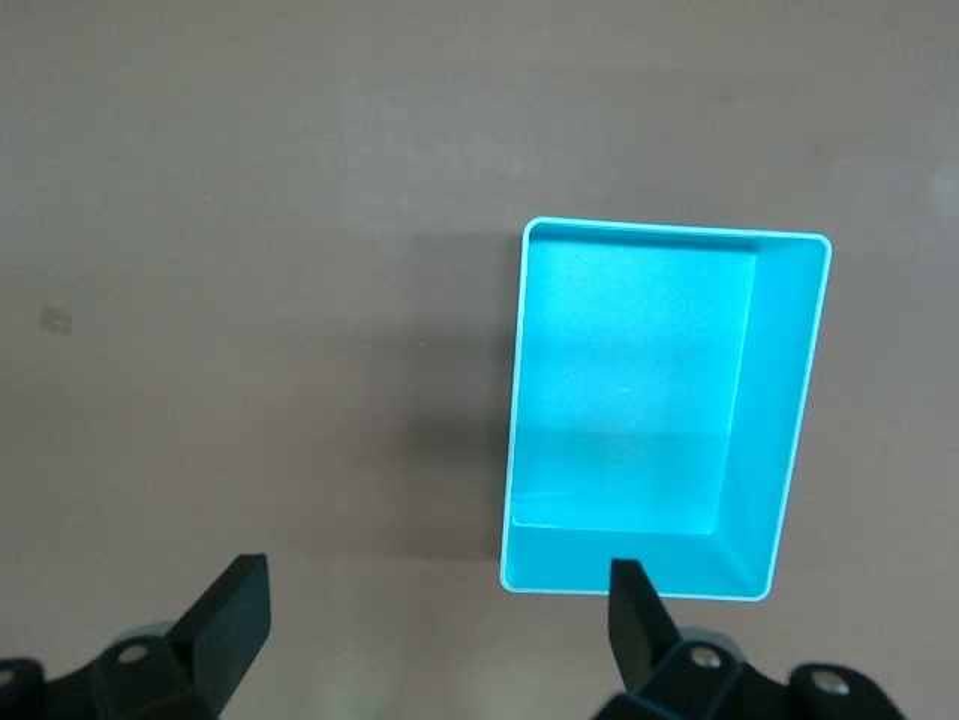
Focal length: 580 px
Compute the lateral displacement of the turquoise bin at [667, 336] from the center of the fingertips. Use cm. Roughly 19.3 centimetres right for the turquoise bin at [667, 336].
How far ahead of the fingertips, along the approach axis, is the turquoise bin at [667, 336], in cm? 40.2 centimetres forward.
